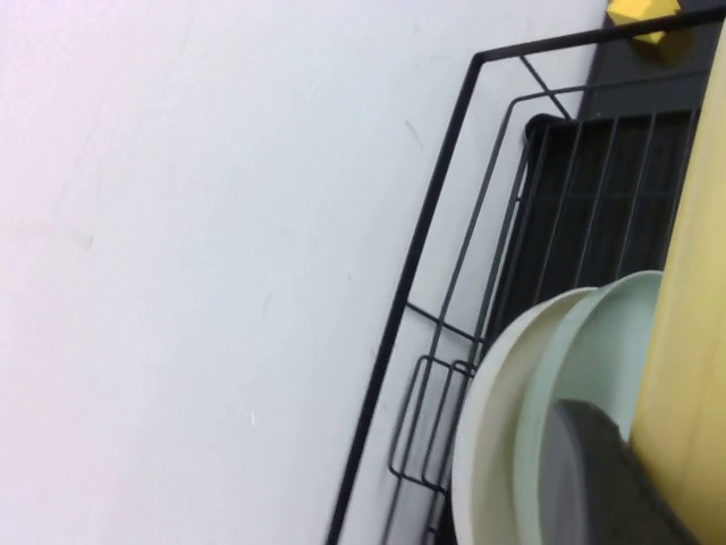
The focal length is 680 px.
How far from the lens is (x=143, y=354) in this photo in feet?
1.264

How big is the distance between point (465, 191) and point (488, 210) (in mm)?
32

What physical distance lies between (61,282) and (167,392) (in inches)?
3.44

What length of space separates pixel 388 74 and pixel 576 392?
267mm

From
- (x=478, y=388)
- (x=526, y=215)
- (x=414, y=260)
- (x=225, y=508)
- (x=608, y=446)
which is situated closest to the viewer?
(x=608, y=446)

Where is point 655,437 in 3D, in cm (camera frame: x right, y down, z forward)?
(4.3, 2.3, 10.1)

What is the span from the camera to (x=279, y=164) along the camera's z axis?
0.436 metres

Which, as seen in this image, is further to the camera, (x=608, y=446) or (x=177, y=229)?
(x=177, y=229)

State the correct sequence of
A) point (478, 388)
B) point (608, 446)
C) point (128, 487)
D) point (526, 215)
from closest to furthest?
point (608, 446) < point (478, 388) < point (128, 487) < point (526, 215)

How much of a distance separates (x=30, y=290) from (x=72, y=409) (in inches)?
2.62

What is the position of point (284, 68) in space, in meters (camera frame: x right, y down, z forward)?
(-0.047, -0.133, 0.430)

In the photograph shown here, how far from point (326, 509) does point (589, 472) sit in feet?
1.385

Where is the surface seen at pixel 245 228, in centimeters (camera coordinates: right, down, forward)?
(-7.0, -3.3, 42.3)

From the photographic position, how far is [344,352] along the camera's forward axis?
1.594ft

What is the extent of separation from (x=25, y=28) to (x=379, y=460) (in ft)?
1.189

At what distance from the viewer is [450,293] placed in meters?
0.551

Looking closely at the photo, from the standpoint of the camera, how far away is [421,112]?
1.697ft

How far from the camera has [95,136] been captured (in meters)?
0.355

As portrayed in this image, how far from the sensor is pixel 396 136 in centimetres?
50.3

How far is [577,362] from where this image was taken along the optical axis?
33.9cm

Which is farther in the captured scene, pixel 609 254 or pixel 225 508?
pixel 609 254

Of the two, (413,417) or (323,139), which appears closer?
(323,139)

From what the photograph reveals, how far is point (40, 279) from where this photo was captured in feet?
1.137
